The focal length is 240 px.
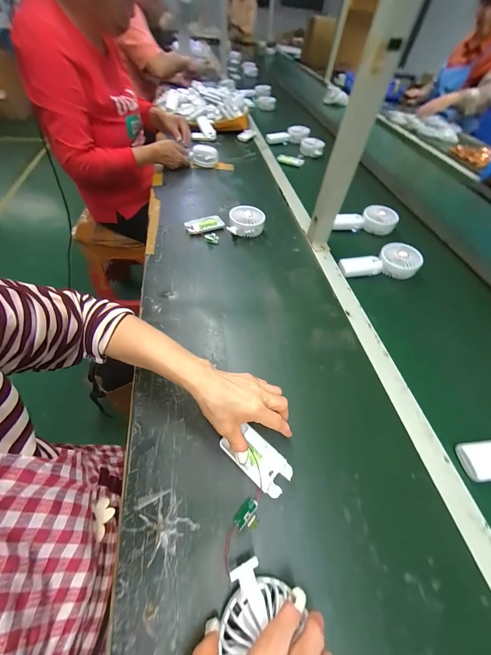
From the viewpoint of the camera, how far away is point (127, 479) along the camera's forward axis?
12.08 inches

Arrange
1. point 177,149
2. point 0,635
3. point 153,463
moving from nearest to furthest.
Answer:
1. point 0,635
2. point 153,463
3. point 177,149

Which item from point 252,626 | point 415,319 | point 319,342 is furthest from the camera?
point 415,319

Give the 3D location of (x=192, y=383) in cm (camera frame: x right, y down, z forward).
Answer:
(-6.3, 6.7, 28.8)

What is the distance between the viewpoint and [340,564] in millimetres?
276

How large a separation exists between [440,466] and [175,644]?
0.368 m

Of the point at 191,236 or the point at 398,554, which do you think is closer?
the point at 398,554

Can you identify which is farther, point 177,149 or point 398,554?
point 177,149

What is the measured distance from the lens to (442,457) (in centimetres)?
34.4

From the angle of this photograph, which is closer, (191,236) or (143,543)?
(143,543)

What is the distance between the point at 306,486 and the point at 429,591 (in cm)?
15.3

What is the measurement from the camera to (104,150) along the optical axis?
62.6cm

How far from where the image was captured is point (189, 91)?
934 mm

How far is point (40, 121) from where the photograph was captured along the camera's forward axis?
0.571m

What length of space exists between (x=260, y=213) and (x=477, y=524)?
0.667 meters

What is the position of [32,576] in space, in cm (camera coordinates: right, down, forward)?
(-15.7, 18.3, 17.9)

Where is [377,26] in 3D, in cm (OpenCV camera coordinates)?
(19.6, -44.5, 35.9)

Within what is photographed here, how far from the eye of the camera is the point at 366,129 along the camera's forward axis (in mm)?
448

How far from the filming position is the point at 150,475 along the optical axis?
1.019 feet

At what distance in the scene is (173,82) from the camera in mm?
1082

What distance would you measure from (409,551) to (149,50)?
1.683 m

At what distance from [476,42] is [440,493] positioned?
2278 millimetres

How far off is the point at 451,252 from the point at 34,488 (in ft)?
3.558
